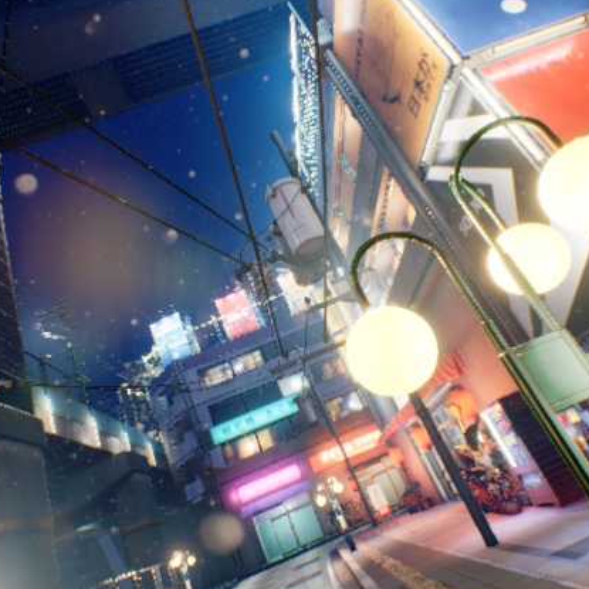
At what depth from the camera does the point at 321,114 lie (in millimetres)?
4342

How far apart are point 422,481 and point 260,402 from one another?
1680cm

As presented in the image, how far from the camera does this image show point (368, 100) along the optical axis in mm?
11030

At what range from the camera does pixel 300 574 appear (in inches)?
673

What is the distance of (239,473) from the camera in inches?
1250

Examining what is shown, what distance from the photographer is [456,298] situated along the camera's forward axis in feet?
37.7

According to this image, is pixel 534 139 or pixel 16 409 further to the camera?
pixel 16 409

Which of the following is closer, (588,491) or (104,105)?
(588,491)

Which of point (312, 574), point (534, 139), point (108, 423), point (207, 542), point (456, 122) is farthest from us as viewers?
point (207, 542)

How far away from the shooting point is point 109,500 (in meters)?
27.9

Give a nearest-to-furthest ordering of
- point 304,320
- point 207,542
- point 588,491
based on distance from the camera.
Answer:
point 588,491 < point 207,542 < point 304,320

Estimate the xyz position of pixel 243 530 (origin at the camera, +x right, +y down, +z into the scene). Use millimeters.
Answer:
(-3497, 16024, 30158)

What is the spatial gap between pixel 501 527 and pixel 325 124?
12.3 meters

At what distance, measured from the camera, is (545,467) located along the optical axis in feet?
27.1

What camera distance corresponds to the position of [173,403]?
34819 mm

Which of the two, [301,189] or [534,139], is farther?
[301,189]

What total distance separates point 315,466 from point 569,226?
32936mm

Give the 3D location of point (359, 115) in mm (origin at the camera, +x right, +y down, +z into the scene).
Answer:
(1622, -4473, 11656)

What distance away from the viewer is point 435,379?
11.6m

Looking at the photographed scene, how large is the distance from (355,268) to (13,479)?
60.5 feet

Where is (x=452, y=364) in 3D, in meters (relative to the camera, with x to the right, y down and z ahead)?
(4.01, 1.81, 11.72)

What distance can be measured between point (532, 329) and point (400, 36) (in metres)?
5.94

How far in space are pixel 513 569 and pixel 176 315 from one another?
35628 mm
